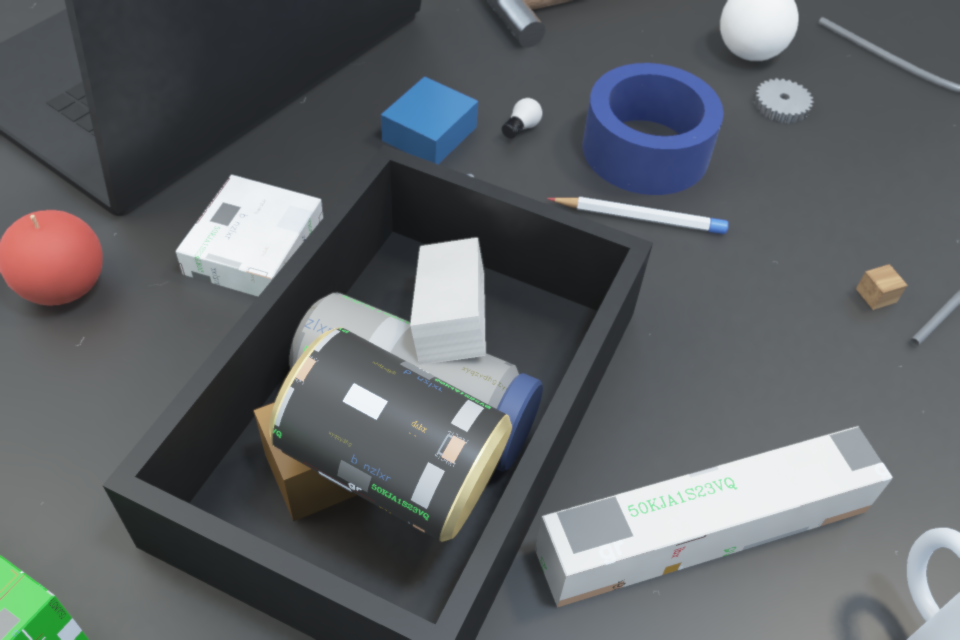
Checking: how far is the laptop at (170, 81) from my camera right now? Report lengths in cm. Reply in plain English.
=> Its depth is about 65.7 cm.
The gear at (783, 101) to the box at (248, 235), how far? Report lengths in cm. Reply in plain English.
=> ~46.8 cm
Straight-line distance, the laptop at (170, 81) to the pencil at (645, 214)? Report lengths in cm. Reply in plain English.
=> They're about 35.8 cm apart.
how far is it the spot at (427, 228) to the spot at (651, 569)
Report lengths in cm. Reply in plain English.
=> ~29.1 cm
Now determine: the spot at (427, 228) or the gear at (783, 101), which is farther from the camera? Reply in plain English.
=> The more distant is the gear at (783, 101).
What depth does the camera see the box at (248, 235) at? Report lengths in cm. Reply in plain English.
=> Its depth is about 67.5 cm.
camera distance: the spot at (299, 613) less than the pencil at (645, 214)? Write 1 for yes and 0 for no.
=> 1
